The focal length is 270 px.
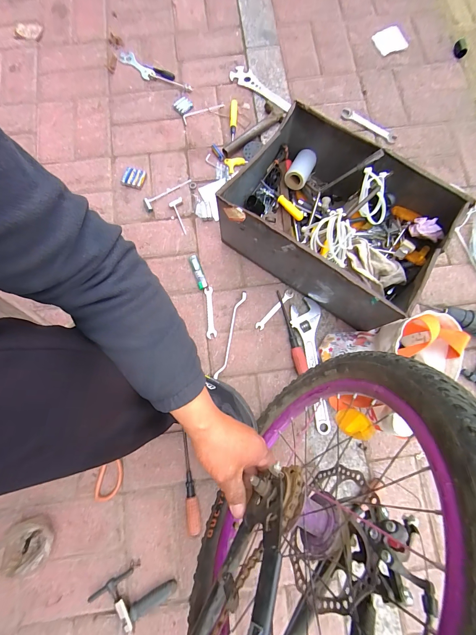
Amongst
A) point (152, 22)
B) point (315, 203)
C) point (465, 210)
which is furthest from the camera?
point (152, 22)

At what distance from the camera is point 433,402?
0.256 meters

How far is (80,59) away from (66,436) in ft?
3.438

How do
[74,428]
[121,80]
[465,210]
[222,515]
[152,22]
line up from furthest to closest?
1. [152,22]
2. [121,80]
3. [465,210]
4. [222,515]
5. [74,428]

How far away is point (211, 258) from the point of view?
2.174 feet

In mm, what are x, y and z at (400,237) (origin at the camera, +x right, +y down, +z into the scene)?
(348, -172, 584)

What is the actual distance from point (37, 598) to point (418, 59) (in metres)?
1.524

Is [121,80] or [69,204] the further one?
[121,80]

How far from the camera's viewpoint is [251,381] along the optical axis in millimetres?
588

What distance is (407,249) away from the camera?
54.8cm

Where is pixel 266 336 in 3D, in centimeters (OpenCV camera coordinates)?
(6.5, 4.3, 62.4)

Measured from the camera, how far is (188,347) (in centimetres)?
32.8

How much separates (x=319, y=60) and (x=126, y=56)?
1.796 ft

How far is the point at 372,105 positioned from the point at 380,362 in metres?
0.772

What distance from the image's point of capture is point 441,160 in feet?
2.235

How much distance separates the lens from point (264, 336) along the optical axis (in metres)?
0.624

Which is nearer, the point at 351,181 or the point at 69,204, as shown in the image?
the point at 69,204

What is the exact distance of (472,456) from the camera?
205 millimetres

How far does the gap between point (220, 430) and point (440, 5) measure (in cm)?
125.9

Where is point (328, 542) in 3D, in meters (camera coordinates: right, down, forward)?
(0.103, 0.256, 0.311)

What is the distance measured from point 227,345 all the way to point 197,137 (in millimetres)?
558

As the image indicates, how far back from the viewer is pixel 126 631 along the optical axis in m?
0.484

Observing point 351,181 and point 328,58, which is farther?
point 328,58
